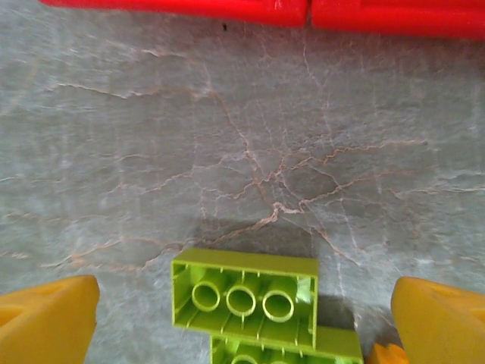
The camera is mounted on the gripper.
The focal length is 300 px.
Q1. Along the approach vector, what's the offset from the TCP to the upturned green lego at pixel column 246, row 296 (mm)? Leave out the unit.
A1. 27

